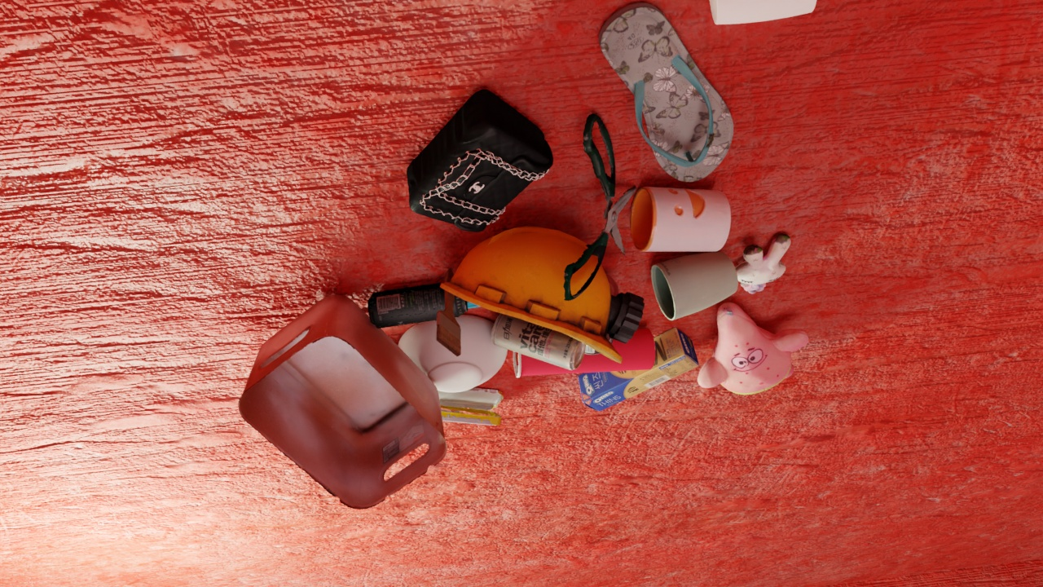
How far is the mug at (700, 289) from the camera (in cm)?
108.9
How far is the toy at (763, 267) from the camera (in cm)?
110.1
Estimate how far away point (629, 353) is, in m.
1.169
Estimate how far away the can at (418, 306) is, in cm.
106.7
